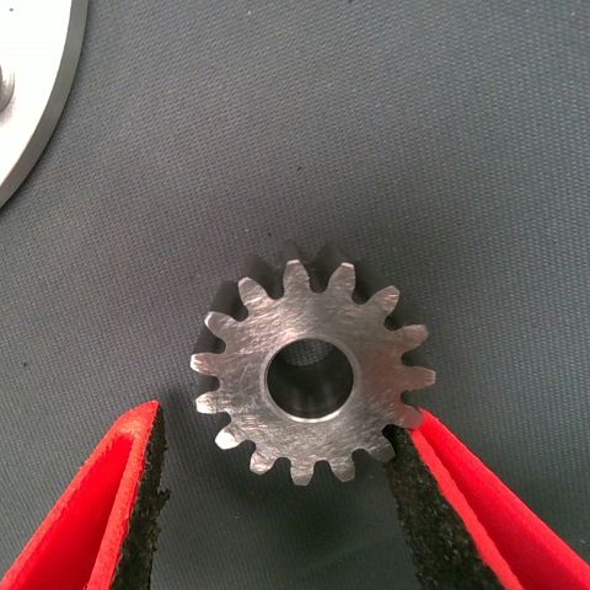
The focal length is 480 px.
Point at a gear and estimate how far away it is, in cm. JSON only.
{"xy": [321, 411], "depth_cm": 8.2}
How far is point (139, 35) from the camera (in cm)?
9.2
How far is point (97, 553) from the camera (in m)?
0.065
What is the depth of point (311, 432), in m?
0.081
